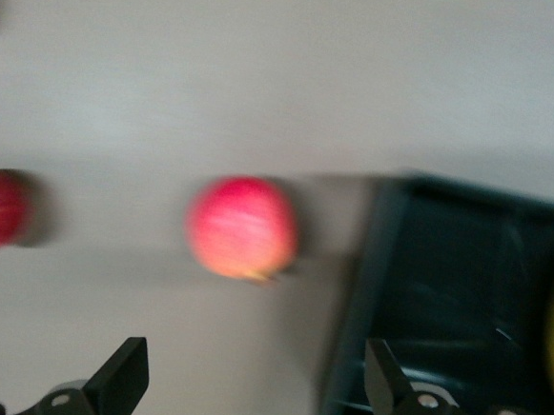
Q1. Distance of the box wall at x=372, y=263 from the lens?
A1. 32.2 centimetres

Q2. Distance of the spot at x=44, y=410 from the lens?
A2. 9.8 centimetres

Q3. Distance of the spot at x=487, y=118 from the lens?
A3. 29.7 centimetres

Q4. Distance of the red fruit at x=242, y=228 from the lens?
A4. 25.1 centimetres

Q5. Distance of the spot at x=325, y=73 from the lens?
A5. 29.9 centimetres

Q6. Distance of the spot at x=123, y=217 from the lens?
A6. 32.9 centimetres

